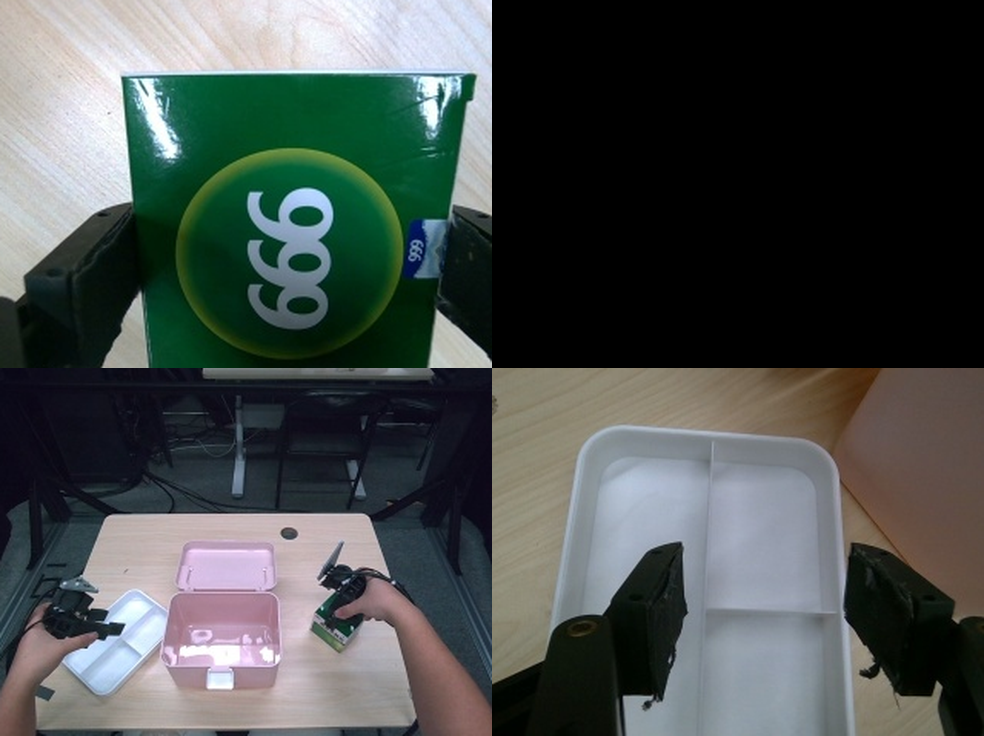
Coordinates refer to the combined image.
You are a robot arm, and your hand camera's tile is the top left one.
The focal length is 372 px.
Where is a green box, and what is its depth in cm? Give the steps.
Location: (292, 166)
Edges: (139, 236), (443, 236)
Size in the image = 443 − 139 = 304 px
Physical size ≈ 7.1 cm
Depth = focal length × physical size ÷ size in the image = 372 × 7.1 ÷ 304 = 8.7 cm
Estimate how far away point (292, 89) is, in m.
0.077
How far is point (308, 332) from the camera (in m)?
0.091
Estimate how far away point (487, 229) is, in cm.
7.8
